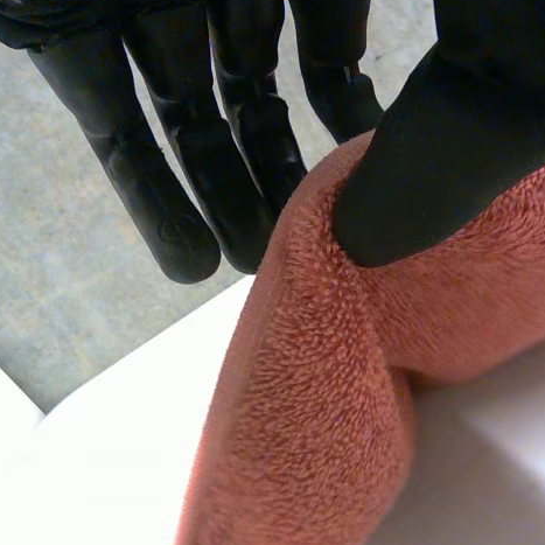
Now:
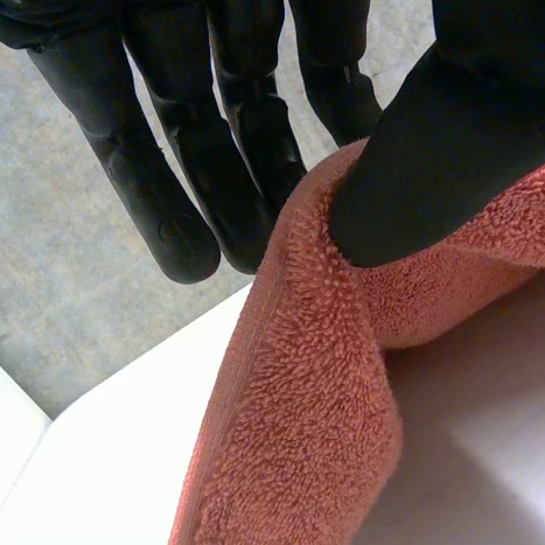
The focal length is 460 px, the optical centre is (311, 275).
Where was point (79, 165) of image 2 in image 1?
[73, 151]
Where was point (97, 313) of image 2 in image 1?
[91, 304]
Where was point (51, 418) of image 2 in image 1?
[44, 412]
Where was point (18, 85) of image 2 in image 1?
[8, 68]
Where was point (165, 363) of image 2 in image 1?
[160, 355]
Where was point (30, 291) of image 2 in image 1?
[23, 281]
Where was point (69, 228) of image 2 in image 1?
[62, 216]
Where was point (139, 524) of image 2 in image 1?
[122, 519]
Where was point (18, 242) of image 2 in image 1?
[9, 230]
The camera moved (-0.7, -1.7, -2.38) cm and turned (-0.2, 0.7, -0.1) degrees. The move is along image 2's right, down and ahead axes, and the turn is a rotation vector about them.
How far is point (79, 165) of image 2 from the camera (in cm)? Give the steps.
Match in image 1: (73, 151)
Lens distortion: small
With the camera's turn undone = (73, 151) rotated by (0.2, -0.7, 0.1) degrees = (66, 148)
Shift in y = 148 − 165 = -17 px
Pixels from centre = 148 − 275 = -127 px
Depth = (focal length × move down − pixels from centre × move ahead) ÷ shift = (460 × (-1.7) − (-127) × (-2.38)) ÷ (-17) = (-782 − 302.26) ÷ (-17) = -1084.26 ÷ (-17) = 63.8 cm
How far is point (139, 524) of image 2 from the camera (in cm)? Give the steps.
Match in image 1: (122, 519)
Lens distortion: small
With the camera's turn undone = (122, 519) rotated by (0.2, -0.7, 0.1) degrees = (115, 518)
Shift in x = 115 − 139 = -24 px
Pixels from centre = 115 − 311 = -196 px
Depth = (focal length × move right − pixels from centre × move ahead) ÷ shift = (460 × (-0.7) − (-196) × (-2.38)) ÷ (-24) = (-322 − 466.48) ÷ (-24) = -788.48 ÷ (-24) = 32.9 cm
